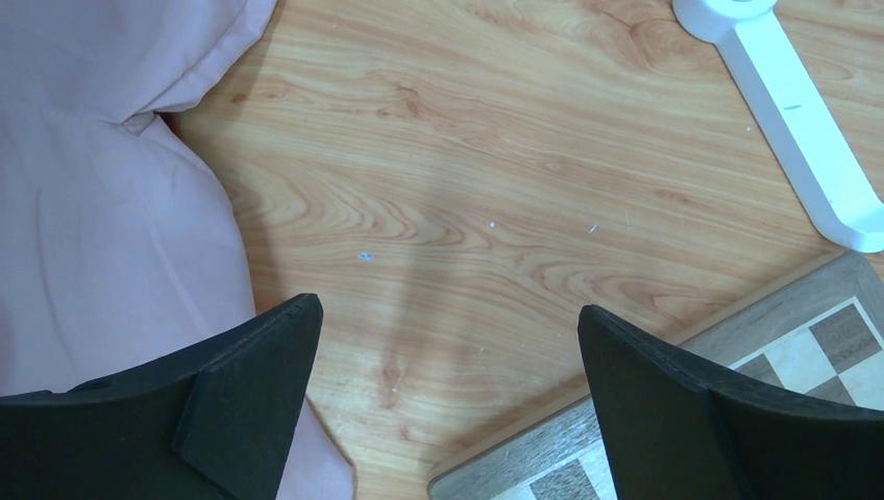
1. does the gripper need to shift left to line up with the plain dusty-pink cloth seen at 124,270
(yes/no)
Yes.
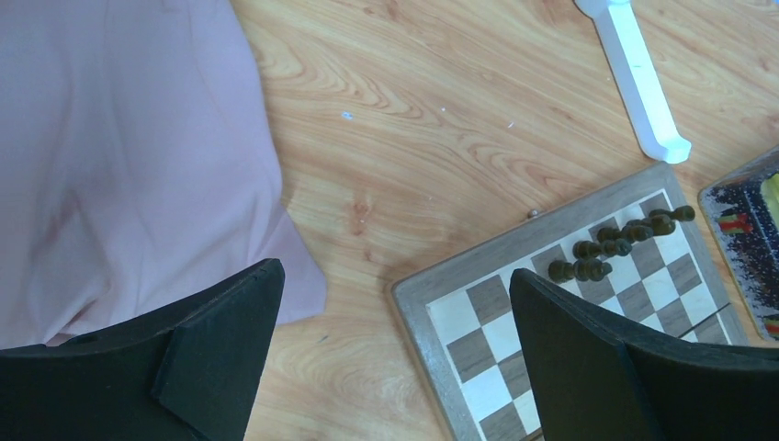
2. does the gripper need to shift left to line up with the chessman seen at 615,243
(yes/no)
No.
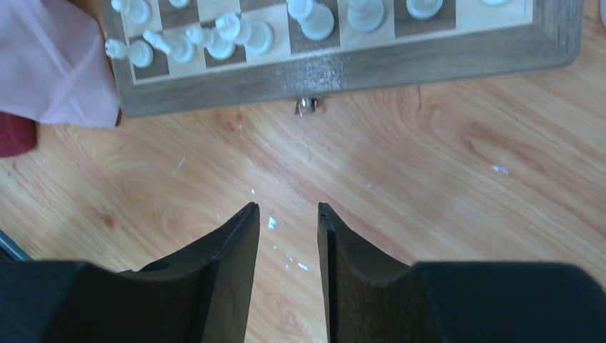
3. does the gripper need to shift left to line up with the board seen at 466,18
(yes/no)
No.
